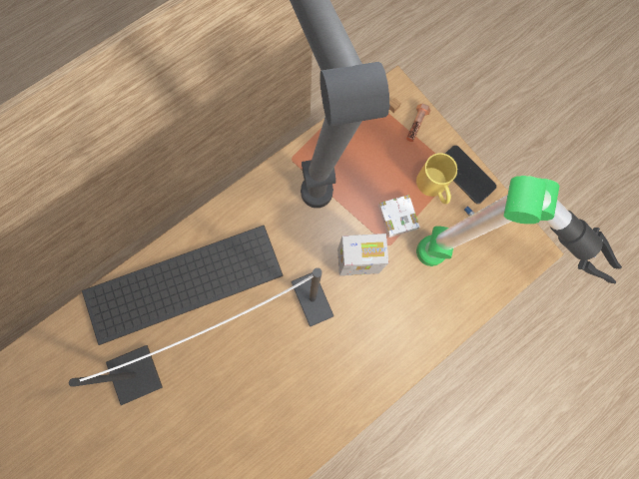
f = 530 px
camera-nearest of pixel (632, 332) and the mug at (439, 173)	the mug at (439, 173)
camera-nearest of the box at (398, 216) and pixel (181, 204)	the box at (398, 216)
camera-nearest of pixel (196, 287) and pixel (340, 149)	pixel (340, 149)
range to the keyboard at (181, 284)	1.2 m
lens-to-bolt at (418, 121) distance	1.3 m
